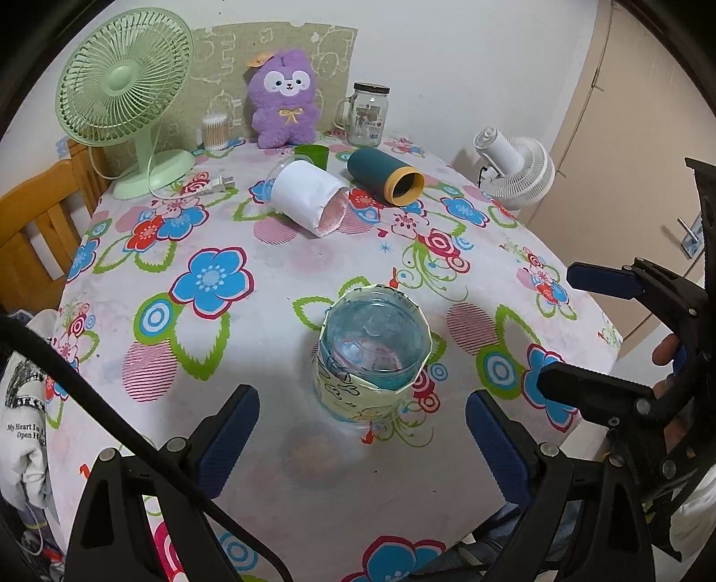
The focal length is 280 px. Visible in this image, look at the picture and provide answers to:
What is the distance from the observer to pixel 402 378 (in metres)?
0.13

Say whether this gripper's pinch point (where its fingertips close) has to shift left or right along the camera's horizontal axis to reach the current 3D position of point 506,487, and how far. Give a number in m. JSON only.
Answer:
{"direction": "right", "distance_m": 0.049}

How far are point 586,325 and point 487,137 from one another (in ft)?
2.11

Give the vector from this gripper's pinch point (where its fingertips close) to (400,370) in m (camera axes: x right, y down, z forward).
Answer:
(0.020, -0.006, 0.003)

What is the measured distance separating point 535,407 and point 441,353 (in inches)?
4.19

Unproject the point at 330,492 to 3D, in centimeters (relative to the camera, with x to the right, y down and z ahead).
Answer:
(-1.9, 11.4, 14.6)

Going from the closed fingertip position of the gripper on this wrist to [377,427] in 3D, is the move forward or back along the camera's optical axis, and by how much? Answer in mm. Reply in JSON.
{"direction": "forward", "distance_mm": 48}

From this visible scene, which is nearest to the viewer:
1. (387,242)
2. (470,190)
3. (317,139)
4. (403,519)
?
(403,519)

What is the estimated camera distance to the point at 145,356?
0.570ft

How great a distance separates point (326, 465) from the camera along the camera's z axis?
15.7 centimetres

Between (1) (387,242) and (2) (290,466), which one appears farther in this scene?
(1) (387,242)

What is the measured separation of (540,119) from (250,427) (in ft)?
4.56

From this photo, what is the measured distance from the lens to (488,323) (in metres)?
0.25

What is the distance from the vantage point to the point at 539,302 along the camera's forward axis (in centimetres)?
29.1

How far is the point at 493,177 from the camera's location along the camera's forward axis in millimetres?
726

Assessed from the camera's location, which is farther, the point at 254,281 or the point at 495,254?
the point at 495,254

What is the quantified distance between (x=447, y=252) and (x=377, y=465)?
0.25 meters

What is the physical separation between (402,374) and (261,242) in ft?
0.71

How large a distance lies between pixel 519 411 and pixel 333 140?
591mm

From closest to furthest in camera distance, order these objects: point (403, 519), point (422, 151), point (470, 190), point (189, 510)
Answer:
point (189, 510)
point (403, 519)
point (470, 190)
point (422, 151)

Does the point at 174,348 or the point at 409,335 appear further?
the point at 174,348

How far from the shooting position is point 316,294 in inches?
9.54

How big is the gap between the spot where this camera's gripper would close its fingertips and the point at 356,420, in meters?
0.06

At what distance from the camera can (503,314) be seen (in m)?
0.27

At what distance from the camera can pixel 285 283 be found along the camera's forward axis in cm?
24.5

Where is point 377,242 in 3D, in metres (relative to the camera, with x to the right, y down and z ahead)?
(0.018, -0.078, 0.301)

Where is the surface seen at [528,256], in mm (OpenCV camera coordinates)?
(249, -82, 350)
